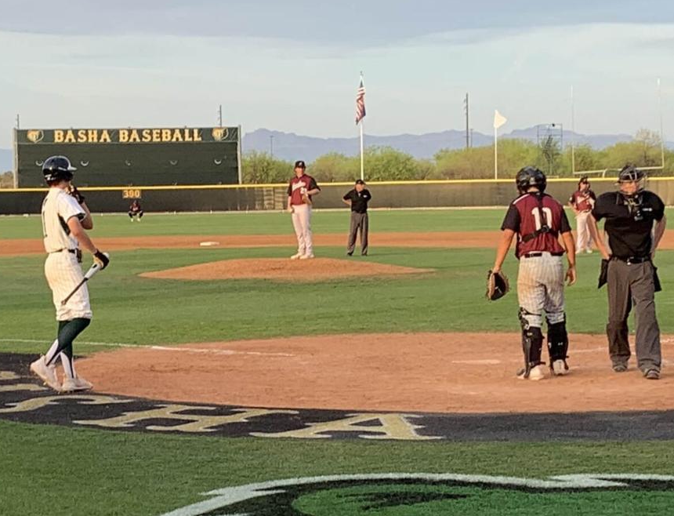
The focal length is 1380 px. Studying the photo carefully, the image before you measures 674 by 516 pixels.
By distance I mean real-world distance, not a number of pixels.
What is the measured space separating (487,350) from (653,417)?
14.5 ft

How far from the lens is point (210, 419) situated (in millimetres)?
9868

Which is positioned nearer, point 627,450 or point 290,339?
point 627,450

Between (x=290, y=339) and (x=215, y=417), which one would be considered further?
(x=290, y=339)

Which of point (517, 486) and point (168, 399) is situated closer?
point (517, 486)

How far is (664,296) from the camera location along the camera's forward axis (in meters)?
20.2

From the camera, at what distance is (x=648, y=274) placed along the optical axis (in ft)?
38.5

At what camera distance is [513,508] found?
672 cm

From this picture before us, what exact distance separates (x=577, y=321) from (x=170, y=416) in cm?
809

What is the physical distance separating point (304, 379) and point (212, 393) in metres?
1.12

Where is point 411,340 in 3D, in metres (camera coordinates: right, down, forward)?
(0.81, 0.91, 15.12)

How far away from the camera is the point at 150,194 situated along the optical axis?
76.0 m

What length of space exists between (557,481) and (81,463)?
9.17 feet

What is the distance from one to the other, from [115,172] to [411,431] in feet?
230

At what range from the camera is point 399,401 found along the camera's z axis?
10.8 meters

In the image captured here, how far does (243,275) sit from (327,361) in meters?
12.1

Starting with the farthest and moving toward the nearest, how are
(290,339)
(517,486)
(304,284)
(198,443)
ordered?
(304,284)
(290,339)
(198,443)
(517,486)

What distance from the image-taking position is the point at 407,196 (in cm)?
7493

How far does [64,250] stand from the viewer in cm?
1111

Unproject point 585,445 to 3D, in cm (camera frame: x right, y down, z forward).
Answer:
(154, 116, 855)

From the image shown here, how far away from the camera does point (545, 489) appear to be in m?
7.18

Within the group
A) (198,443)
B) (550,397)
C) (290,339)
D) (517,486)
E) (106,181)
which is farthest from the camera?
(106,181)

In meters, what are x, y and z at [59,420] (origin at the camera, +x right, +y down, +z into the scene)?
(-1.97, 1.16, 9.82)
